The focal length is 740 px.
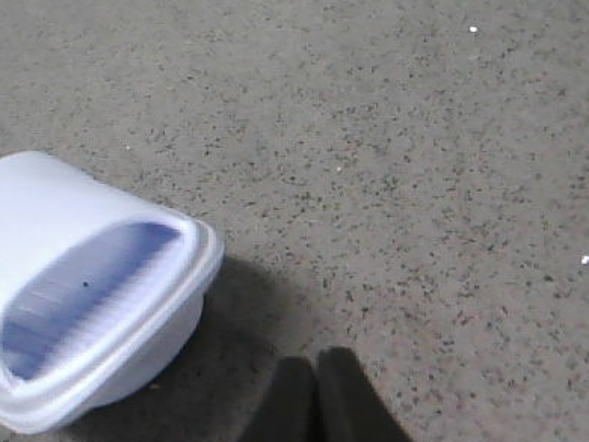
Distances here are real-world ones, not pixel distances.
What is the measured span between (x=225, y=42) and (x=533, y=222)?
0.882 ft

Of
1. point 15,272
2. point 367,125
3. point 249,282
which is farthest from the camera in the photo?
point 367,125

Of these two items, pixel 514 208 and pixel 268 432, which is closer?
pixel 268 432

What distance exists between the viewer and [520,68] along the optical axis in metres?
0.384

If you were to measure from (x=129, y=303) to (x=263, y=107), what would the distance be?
0.209 meters

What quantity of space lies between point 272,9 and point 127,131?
5.40 inches

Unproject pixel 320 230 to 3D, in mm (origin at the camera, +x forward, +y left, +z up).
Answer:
(348, -13, -4)

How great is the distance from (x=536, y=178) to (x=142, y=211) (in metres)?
0.172

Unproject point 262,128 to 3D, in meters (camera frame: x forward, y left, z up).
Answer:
(0.418, 0.018, 0.052)

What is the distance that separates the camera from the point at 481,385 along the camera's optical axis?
10.52 inches

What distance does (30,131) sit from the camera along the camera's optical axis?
0.497 meters

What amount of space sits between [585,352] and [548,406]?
25mm

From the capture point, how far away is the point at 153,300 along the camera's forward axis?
246mm

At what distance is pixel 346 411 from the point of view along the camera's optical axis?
93mm

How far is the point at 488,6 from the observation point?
43.1 cm

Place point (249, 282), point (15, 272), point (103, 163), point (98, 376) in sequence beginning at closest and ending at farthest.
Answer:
point (98, 376) < point (15, 272) < point (249, 282) < point (103, 163)

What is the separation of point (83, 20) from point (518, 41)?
355mm

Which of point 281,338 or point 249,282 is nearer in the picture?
point 281,338

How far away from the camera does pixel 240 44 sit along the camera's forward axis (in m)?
0.492

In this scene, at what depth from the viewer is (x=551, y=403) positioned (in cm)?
25.4

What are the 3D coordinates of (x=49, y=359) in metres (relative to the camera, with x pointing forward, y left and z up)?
(0.242, 0.079, -0.045)

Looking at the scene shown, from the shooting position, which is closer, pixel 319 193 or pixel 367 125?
pixel 319 193

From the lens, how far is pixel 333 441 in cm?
8.8
